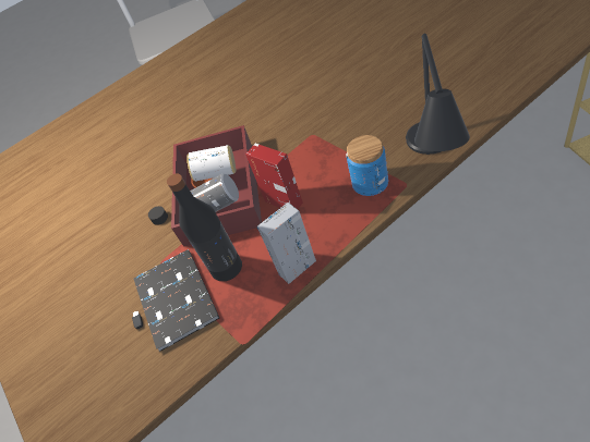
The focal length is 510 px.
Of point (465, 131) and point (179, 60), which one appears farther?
point (179, 60)

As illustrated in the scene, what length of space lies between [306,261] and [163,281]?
340 millimetres

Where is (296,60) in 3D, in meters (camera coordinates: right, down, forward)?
(0.003, -0.519, 1.627)

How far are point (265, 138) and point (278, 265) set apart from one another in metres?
0.489

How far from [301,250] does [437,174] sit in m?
0.392

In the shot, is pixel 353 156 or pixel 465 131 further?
pixel 353 156

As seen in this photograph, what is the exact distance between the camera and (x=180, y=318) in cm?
109.2

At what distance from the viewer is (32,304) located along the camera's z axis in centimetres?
123.2

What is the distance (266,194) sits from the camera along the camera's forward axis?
4.039ft

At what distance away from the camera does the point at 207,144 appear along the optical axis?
1380 mm

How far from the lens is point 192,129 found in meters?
1.524

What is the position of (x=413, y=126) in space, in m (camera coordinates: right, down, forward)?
(0.304, -0.241, 1.293)

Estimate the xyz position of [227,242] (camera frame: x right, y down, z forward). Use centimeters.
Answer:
(-14.4, 4.5, 108.0)

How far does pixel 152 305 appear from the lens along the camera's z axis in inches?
44.51

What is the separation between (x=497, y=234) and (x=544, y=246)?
168 mm

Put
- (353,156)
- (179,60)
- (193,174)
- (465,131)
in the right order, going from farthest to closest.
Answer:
(179,60) > (193,174) > (353,156) > (465,131)

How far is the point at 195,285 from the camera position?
3.732ft

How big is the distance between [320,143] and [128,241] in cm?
56.2

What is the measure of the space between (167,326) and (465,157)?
80.3cm

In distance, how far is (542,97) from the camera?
2.363 m

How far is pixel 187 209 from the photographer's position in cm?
98.0

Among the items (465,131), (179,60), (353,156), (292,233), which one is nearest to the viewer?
(465,131)

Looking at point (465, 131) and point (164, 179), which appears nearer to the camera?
point (465, 131)
